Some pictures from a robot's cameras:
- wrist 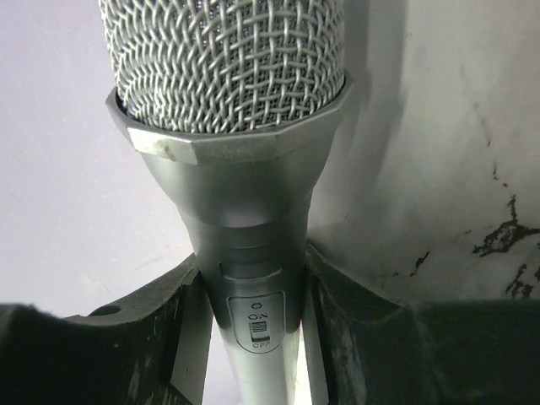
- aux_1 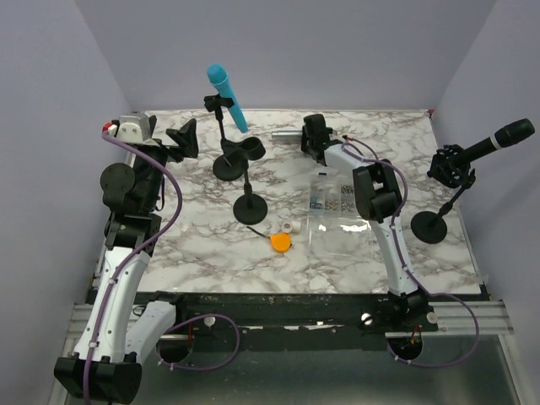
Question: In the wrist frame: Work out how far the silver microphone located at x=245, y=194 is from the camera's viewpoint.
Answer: 70 millimetres.

